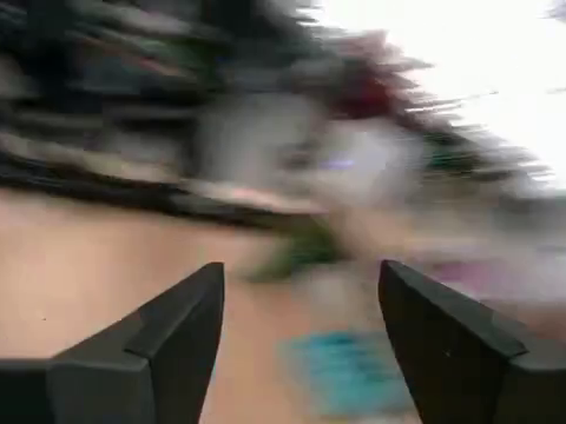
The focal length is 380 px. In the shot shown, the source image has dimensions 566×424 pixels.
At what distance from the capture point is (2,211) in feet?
1.507

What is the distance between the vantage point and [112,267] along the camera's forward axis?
0.466 metres

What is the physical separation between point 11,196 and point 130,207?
160 millimetres

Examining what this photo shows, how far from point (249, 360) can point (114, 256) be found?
21.8 cm

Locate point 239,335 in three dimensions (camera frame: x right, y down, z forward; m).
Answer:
(-0.053, 0.152, 0.470)

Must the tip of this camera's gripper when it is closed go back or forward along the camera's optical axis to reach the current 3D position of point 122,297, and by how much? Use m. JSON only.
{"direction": "forward", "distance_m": 0.321}

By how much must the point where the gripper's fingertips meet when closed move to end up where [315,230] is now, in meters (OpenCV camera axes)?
(0.044, 0.011, 0.511)

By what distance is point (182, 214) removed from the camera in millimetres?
660

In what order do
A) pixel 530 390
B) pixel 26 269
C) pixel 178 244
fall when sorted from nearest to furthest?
pixel 530 390 < pixel 26 269 < pixel 178 244

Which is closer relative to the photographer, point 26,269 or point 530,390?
point 530,390

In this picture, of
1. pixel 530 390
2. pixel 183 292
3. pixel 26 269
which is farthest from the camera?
pixel 26 269

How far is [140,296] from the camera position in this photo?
1.465 ft

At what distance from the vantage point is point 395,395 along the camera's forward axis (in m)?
0.508

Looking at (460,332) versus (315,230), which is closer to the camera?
(460,332)

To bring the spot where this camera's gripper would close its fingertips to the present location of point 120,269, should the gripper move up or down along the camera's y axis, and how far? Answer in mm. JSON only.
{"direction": "down", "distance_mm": 53}

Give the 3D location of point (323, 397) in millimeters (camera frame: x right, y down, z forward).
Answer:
(47, 214, 442)

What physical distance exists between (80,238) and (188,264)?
0.476 feet

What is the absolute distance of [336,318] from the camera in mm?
606

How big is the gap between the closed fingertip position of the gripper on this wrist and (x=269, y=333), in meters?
0.413

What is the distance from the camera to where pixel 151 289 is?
1.526 feet

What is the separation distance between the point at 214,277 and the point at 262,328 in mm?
433

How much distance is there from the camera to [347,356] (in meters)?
0.531

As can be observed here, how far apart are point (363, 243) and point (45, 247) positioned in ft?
1.317

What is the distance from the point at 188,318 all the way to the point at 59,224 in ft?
1.643

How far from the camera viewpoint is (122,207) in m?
0.591

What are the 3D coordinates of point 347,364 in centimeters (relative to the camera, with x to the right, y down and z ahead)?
(8.6, 20.5, 51.5)
